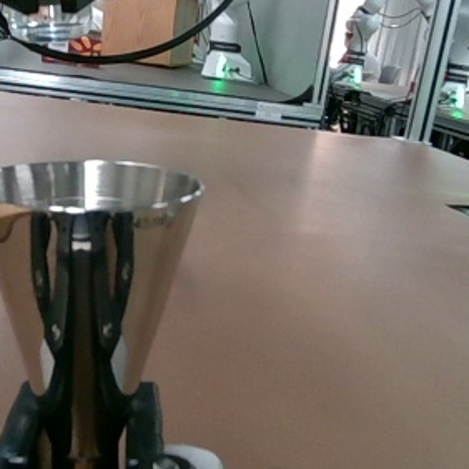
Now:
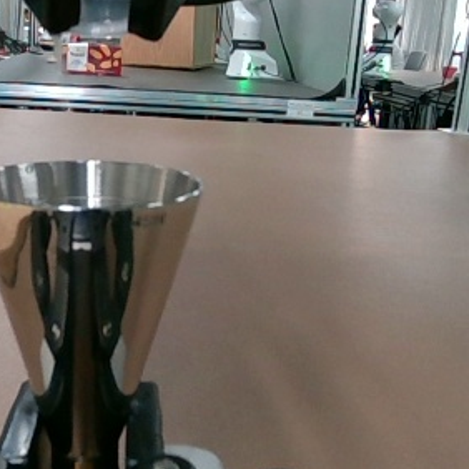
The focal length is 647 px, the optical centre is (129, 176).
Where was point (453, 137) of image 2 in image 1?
[403, 144]
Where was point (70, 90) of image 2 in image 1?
[49, 78]
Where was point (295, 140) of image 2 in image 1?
[261, 139]
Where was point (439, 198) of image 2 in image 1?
[378, 194]
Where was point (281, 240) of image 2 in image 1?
[230, 217]
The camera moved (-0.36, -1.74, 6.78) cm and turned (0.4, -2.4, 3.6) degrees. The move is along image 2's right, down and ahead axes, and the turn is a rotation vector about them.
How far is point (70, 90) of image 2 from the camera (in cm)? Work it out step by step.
In image 1: (49, 78)
Lens distortion: small
Without the rotation = (49, 78) rotated by (-0.4, 2.4, -3.6) degrees = (71, 87)
Disparity in y = 87 - 90 = -3 px, too small to triangulate
Depth ≈ 177.6 cm
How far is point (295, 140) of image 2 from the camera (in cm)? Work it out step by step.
In image 1: (261, 139)
Lens distortion: small
Without the rotation = (261, 139) rotated by (-0.4, 2.4, -3.6) degrees = (287, 134)
Disparity in x = 287 - 295 = -8 px, too small to triangulate
Depth ≈ 109.7 cm
